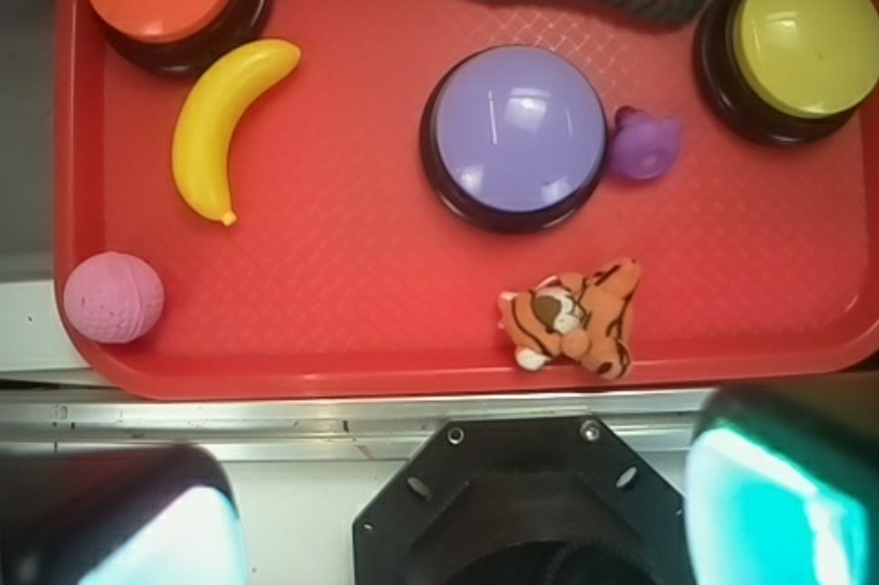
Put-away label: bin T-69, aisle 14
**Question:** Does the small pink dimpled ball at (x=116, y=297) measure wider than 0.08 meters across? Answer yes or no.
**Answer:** no

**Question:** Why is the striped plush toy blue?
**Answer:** The striped plush toy isn't blue; it's orange with dark stripes.

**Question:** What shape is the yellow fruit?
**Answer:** It is long and curved, like a crescent.

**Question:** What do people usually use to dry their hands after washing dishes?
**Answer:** A towel

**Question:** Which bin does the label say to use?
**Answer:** The label says to use bin T-69.

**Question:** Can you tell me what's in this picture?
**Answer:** A red tray holds several colourful domed buttons, a toy banana, a pink ball, a small purple toy and an orange striped plush toy, with parts of a gripper in front.

